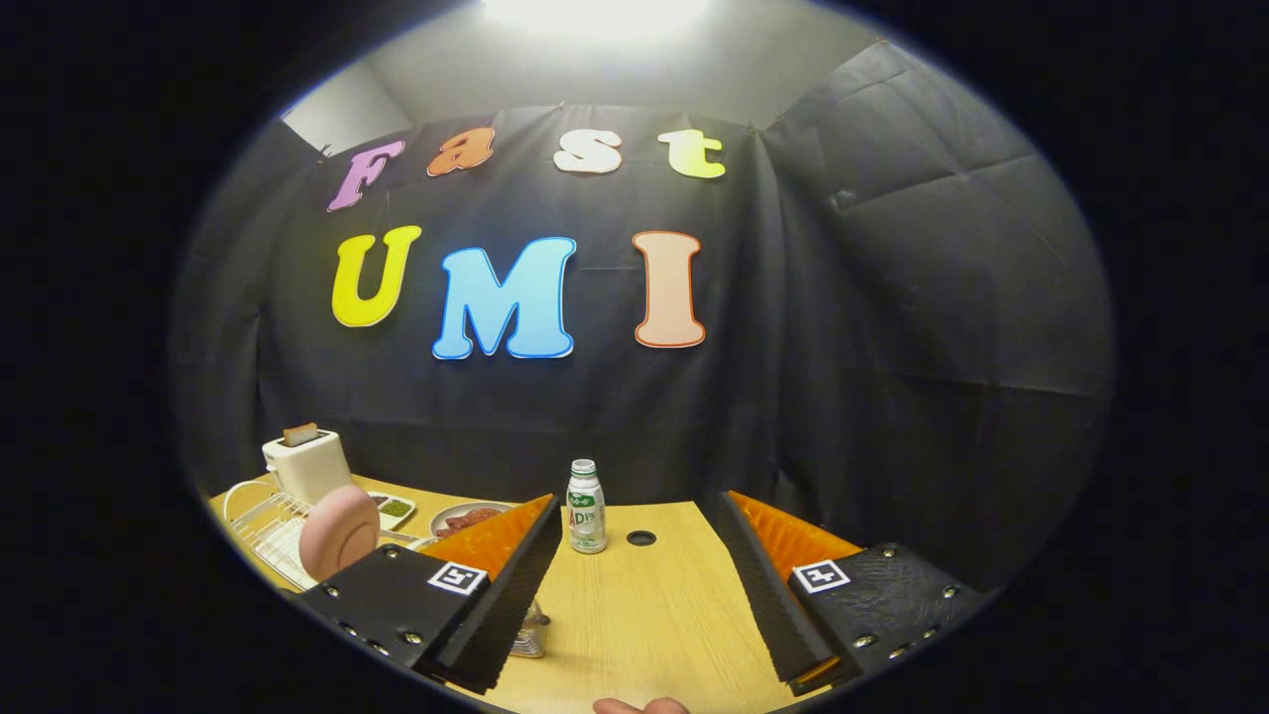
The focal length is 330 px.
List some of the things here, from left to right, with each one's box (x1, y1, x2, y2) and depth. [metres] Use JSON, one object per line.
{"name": "colorful letter sign", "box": [432, 237, 576, 360], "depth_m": 0.638}
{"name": "colorful letter sign", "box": [553, 129, 622, 174], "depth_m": 0.664}
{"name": "white green bottle", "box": [566, 459, 607, 553], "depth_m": 0.440}
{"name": "colorful letter sign", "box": [633, 231, 705, 348], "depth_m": 0.684}
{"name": "colorful letter sign", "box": [657, 129, 725, 178], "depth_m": 0.700}

